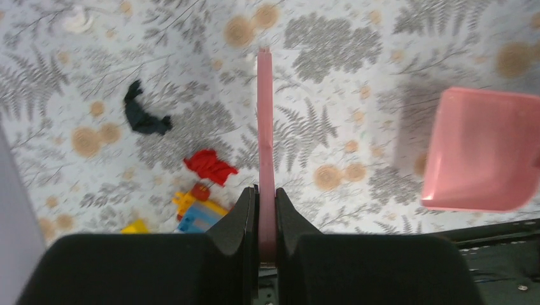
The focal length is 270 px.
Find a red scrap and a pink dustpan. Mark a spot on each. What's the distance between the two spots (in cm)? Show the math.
Red scrap: pixel (211, 168), depth ≈ 39.0 cm
Pink dustpan: pixel (483, 168), depth ≈ 39.1 cm
Difference in the image plane ≈ 39.2 cm
Depth difference = 39.1 - 39.0 = 0.1 cm
Straight-line distance = √(difference in the image plane² + depth difference²) = √(39.2² + 0.1²) = 39.2 cm
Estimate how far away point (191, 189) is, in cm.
40.2
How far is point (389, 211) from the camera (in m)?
0.412
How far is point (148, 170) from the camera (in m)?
0.413
